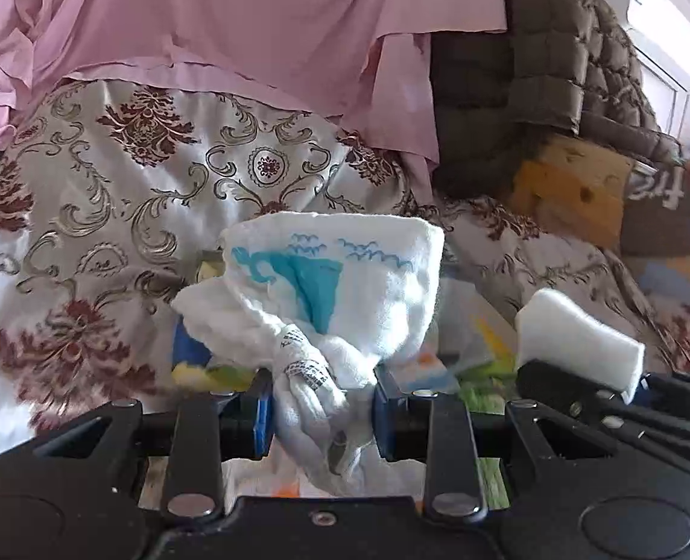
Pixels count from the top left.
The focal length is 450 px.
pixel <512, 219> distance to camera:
67.4 centimetres.
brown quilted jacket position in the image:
<549, 50>
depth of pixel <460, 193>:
84.9 centimetres.
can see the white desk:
No.
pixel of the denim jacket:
Not found.
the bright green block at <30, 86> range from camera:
Not in the image.
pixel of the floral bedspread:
<78, 237>
